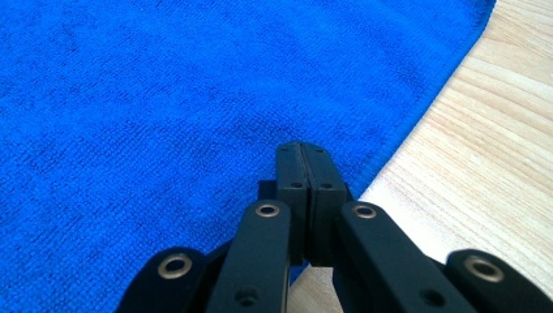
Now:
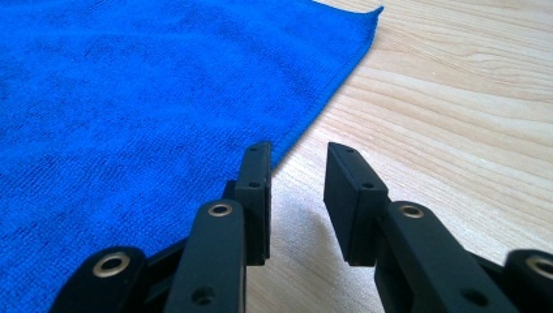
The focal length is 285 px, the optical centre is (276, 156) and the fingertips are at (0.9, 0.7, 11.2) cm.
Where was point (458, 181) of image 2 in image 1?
out of view
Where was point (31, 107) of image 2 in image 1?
[104, 63]
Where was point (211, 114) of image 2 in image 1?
[309, 92]
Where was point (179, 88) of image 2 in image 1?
[268, 57]
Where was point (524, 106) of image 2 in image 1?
out of view
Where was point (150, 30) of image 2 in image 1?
out of view
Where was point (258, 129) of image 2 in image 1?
[368, 117]
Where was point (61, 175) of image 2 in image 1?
[149, 147]
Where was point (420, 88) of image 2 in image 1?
[537, 91]
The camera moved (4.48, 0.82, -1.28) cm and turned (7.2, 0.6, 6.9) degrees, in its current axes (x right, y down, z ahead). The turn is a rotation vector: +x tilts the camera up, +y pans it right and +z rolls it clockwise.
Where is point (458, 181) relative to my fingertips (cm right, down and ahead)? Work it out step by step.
In image 1: out of view, so can't triangulate
Depth ≈ 12.8 cm
Right of the camera = (x − centre x) × depth / focal length = (458 − 276) × 12.8 / 285 = 8.2 cm
Down from the camera = (y − centre y) × depth / focal length = (181 − 156) × 12.8 / 285 = 1.1 cm
Offset = (right, down, depth) − fingertips = (8.2, 1.1, 12.8) − (0.9, 0.7, 11.2) = (7.3, 0.4, 1.6) cm
Between the fingers? no
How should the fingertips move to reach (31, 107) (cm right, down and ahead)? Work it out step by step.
In image 1: (104, 63)
Lens distortion: small
Without the rotation = (104, 63) rotated by (-7.2, -0.6, -6.9) degrees = (97, 121)
Parallax in x = 97 − 31 = 66 px
Pixels from centre = 97 − 276 = -179 px
Depth = (focal length × move right − pixels from centre × move ahead) / parallax = (285 × 4.48 − (-179) × (-1.28)) / 66 = (1276.8 − 229.12) / 66 = 1047.68 / 66 = 15.9 cm
Right of the camera = (x − centre x) × depth / focal length = (31 − 276) × 15.9 / 285 = -13.7 cm
Down from the camera = (y − centre y) × depth / focal length = (107 − 156) × 15.9 / 285 = -2.7 cm
Offset = (right, down, depth) − fingertips = (-13.7, -2.7, 15.9) − (0.9, 0.7, 11.2) = (-14.6, -3.4, 4.7) cm
Between the fingers? no
